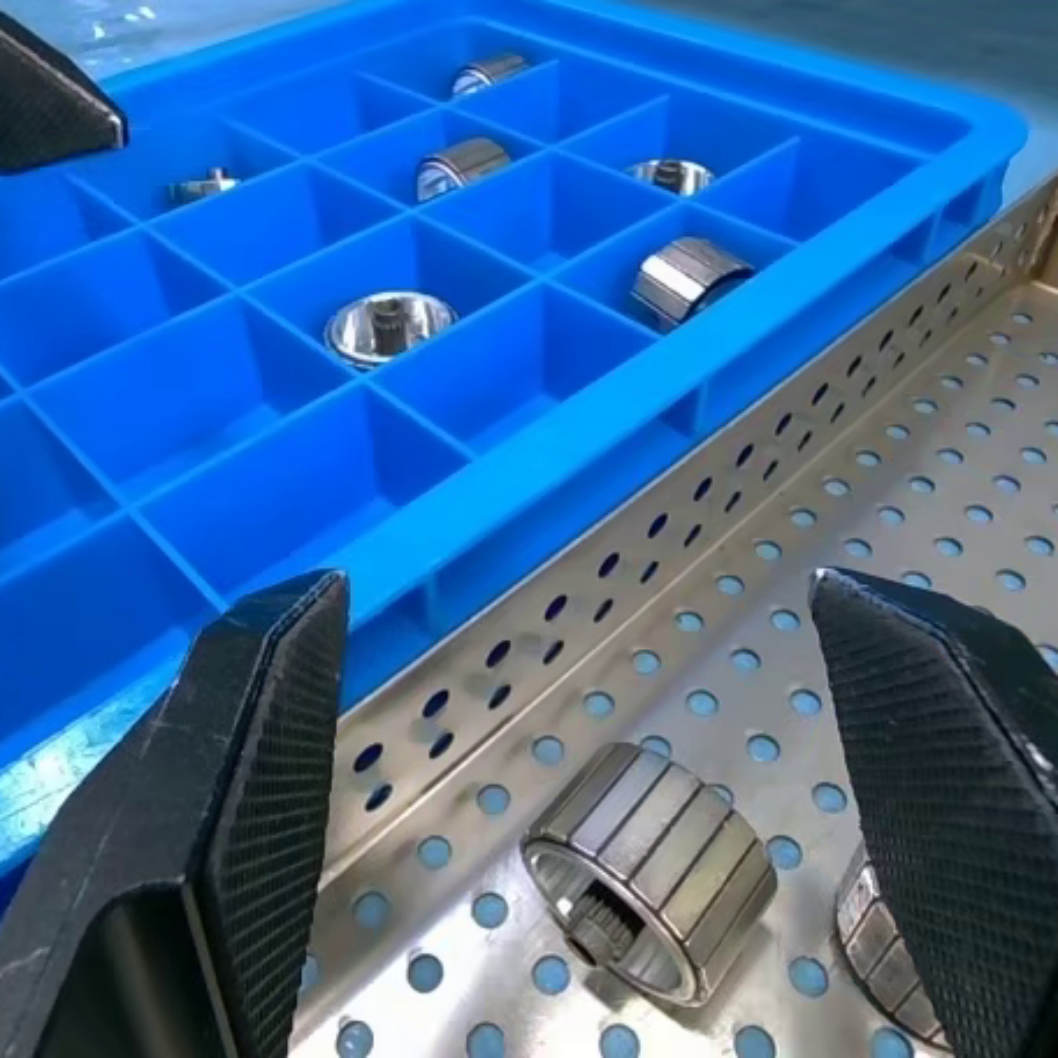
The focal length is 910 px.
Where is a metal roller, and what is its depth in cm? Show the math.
Position in the image: (653, 873)
Edges: (549, 805), (743, 939)
Apparent size = √((743 − 549)² + (939 − 805)²) = 236 px
True size ≈ 3.4 cm
Depth = focal length × true size / apparent size = 910 × 3.4 / 236 = 13.1 cm
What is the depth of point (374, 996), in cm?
15.0
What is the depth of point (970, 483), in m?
0.22
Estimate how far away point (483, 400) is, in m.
0.22
